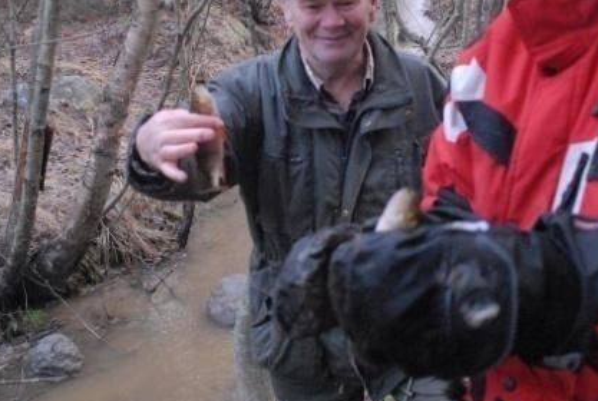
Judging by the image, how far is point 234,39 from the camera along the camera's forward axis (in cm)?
1179

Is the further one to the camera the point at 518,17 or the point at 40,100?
the point at 40,100

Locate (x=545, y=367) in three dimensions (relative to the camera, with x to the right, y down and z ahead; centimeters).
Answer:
(43, 29, 132)

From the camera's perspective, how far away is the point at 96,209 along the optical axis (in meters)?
6.56

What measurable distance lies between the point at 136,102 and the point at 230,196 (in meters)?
2.08

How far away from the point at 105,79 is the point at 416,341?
9.66 m

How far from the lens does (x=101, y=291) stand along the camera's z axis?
7245 mm

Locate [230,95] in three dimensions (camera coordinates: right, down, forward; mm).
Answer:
(-237, -367, 2677)

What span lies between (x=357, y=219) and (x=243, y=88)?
2.02 ft

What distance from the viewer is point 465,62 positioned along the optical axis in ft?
5.38

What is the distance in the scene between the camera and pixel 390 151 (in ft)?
8.75

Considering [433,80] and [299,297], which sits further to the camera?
[433,80]

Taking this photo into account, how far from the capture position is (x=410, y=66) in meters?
2.78

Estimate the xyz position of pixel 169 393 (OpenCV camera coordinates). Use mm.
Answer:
(-963, 1448, 5987)

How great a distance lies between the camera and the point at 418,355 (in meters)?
1.16

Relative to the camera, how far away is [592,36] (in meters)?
1.30

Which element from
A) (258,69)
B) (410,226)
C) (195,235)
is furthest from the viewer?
(195,235)

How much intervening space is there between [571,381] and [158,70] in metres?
10.0

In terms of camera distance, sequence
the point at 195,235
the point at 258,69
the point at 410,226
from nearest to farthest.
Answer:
1. the point at 410,226
2. the point at 258,69
3. the point at 195,235

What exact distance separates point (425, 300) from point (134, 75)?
195 inches

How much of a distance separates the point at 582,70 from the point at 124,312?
6.14m

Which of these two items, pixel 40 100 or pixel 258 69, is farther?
pixel 40 100

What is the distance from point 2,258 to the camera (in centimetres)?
677
